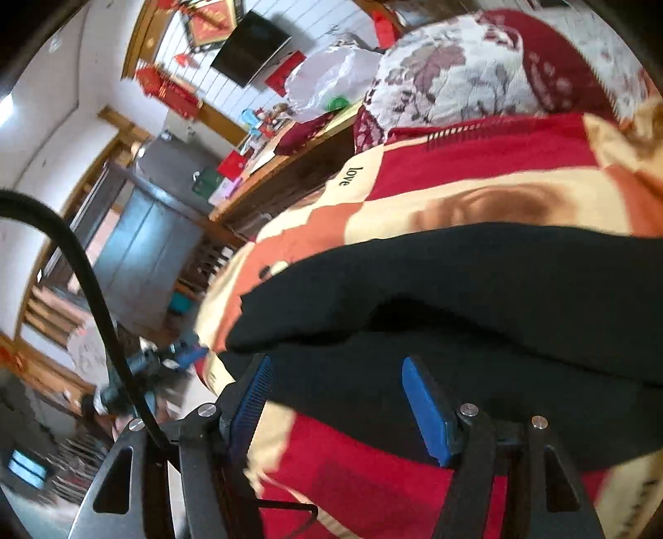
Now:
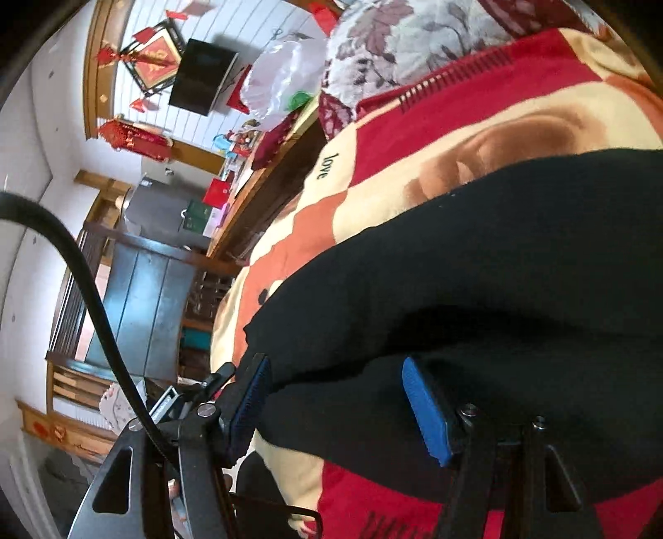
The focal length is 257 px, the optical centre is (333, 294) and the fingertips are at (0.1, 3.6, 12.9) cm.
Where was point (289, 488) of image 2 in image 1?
[255, 438]
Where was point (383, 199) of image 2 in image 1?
[391, 219]
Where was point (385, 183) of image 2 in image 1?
[395, 206]
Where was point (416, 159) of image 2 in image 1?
[425, 194]
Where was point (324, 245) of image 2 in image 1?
[333, 243]
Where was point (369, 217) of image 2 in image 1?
[376, 230]
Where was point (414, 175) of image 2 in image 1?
[420, 207]
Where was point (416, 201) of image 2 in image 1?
[416, 228]
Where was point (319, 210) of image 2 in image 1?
[335, 212]
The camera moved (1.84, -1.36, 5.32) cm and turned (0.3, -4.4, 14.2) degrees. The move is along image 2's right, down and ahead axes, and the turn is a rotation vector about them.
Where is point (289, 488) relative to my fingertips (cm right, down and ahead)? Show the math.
Match in image 1: (255, 438)
Lens distortion: too large to triangulate
Depth ≈ 20.3 cm
Right of the camera ≈ -4.4 cm
Down from the camera ≈ 19.7 cm
From the fingertips = (right, down, depth) − fingertips = (-4.4, 19.7, 20.3) − (0.1, 3.6, 12.9) = (-4.5, 16.1, 7.4) cm
Between the fingers? no
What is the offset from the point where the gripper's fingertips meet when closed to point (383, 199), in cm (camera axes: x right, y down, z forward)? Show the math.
Match in image 1: (391, 219)
Lens distortion: small
Corrected for the turn = (391, 219) rotated by (-0.3, 4.4, -14.2) degrees = (391, 205)
Disparity in x = 391 − 383 = 8 px, too small to triangulate
Depth ≈ 20.5 cm
Right of the camera ≈ 4.3 cm
Down from the camera ≈ -8.1 cm
From the fingertips = (right, down, depth) − fingertips = (4.3, -8.1, 20.5) − (0.1, 3.6, 12.9) = (4.2, -11.7, 7.6) cm
Between the fingers? no
